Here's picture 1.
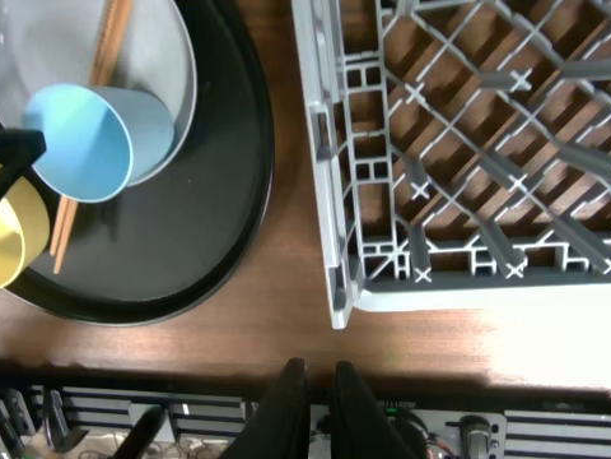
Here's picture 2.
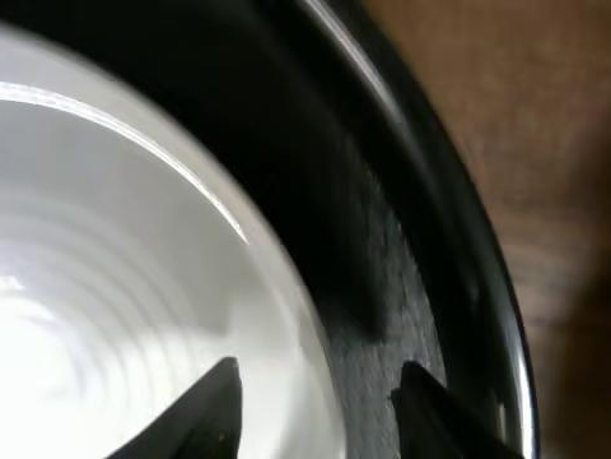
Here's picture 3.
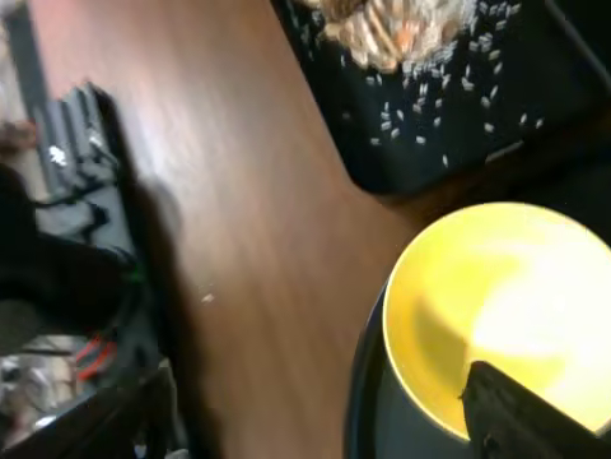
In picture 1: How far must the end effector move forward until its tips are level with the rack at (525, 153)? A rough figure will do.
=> 23cm
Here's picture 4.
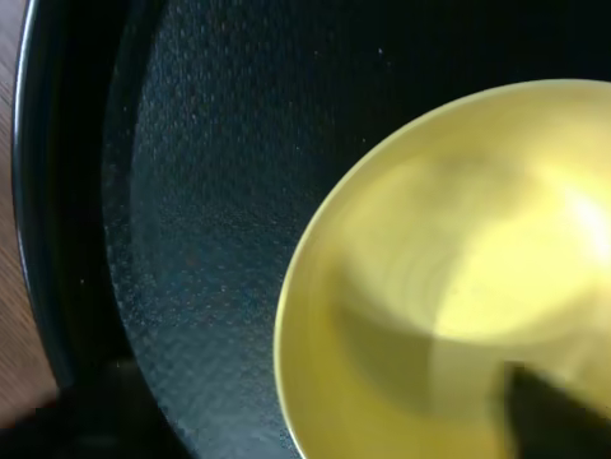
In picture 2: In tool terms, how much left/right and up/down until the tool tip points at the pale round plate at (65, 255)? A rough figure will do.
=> 7cm to the left, 2cm up
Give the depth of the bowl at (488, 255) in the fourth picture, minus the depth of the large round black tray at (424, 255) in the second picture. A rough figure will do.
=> 3cm
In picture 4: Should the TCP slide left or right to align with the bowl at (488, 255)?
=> right
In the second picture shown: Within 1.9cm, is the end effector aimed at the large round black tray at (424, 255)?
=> no
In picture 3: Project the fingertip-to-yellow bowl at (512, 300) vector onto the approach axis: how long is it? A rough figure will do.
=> 13cm
